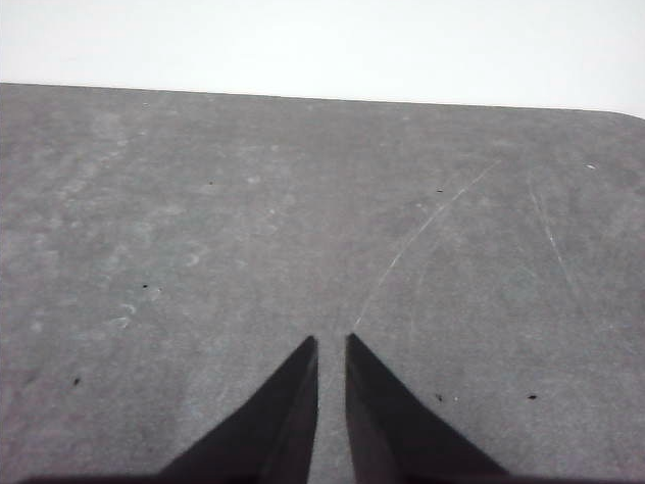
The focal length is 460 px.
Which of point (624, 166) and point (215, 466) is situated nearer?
point (215, 466)

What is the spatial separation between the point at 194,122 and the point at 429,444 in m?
0.568

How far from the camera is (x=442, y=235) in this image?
1.277 feet

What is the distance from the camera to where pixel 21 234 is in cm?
36.1

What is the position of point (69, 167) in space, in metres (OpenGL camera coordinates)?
(-0.247, 0.073, -0.457)

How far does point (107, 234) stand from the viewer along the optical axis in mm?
367

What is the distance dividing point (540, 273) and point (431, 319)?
4.31 inches

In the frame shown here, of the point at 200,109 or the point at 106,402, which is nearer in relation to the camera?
the point at 106,402

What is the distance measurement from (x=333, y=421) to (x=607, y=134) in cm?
58.9

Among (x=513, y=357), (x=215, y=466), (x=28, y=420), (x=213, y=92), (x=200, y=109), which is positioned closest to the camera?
(x=215, y=466)

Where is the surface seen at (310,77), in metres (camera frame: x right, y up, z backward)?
(-0.017, 0.236, -0.659)

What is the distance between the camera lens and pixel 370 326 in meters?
0.295

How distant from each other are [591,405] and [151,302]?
0.884 feet

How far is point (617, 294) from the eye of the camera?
33.4 cm

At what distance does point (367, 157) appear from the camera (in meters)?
0.516

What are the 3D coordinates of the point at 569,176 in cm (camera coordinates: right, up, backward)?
(27.0, 7.2, -50.1)

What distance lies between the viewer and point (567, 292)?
0.334 m

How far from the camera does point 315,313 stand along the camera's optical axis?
0.302 metres

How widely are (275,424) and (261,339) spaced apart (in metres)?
0.206

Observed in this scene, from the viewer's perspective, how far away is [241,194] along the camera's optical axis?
430 millimetres

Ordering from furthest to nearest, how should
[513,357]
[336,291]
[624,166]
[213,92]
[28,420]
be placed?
[213,92] → [624,166] → [336,291] → [513,357] → [28,420]

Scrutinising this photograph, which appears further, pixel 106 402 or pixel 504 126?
pixel 504 126

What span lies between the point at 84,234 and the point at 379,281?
23.3 cm
